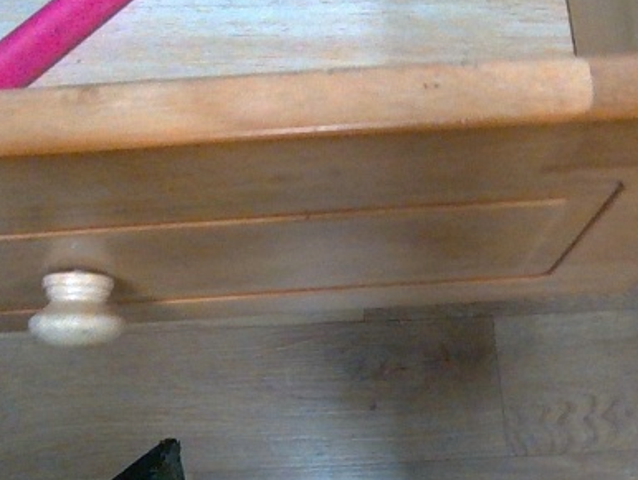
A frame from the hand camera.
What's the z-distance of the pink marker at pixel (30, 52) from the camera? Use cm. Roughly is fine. Depth: 26 cm.
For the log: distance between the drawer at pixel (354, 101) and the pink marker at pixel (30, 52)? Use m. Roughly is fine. It comes to 0.18 m.
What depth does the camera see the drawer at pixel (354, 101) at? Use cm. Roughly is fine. About 13 cm.
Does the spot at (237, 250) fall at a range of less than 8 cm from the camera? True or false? false
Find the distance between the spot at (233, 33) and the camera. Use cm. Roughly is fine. Estimated at 26 cm.
